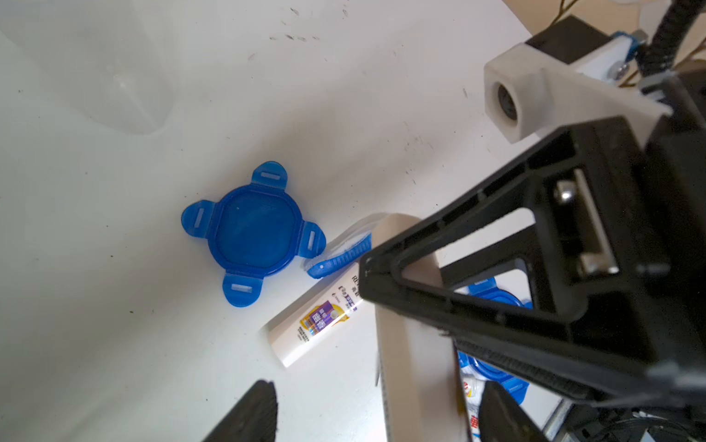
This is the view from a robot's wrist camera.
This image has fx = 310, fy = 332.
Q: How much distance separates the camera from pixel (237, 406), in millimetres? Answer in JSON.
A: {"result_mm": 84}
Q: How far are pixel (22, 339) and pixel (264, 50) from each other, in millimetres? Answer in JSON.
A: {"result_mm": 321}
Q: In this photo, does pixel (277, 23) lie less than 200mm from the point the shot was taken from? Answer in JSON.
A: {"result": false}
